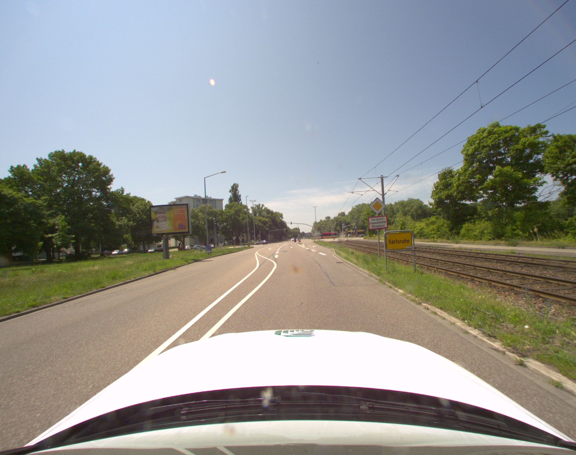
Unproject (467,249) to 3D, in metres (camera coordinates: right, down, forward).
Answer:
(12.89, 1.60, 17.32)

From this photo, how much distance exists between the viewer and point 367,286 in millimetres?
7362

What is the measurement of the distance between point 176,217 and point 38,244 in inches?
872

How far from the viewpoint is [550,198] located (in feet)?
64.0

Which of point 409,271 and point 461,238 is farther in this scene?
point 461,238

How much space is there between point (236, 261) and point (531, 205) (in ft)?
84.1

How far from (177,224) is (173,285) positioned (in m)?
14.8

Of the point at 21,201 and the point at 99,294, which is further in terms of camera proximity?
the point at 21,201

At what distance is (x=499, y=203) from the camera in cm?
2368

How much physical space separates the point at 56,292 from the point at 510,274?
15020mm

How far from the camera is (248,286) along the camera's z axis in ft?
26.3

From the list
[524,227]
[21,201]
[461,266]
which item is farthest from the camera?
[21,201]

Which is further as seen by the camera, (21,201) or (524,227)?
(21,201)

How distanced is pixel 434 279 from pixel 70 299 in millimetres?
10812

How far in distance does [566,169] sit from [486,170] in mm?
7915

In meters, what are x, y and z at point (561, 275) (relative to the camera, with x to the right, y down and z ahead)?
(8.28, 1.45, 7.23)

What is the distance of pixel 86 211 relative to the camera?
47.3m

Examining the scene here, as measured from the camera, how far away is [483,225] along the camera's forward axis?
83.6 ft

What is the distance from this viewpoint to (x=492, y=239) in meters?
24.1

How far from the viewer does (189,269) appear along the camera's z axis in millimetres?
15240

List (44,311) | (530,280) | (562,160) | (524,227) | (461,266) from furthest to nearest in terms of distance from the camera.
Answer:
(524,227)
(562,160)
(461,266)
(530,280)
(44,311)

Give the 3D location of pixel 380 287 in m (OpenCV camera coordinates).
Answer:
(2.73, 1.75, 7.08)

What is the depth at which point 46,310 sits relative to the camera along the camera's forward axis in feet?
20.8
